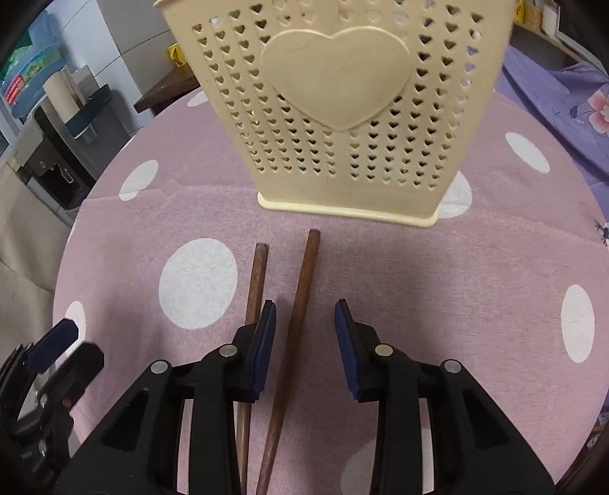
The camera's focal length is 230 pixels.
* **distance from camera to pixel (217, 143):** 23.1 cm
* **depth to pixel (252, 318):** 13.3 cm
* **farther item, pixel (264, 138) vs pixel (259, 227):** pixel (259, 227)
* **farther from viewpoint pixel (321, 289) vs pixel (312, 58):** pixel (321, 289)
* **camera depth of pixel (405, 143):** 9.4 cm
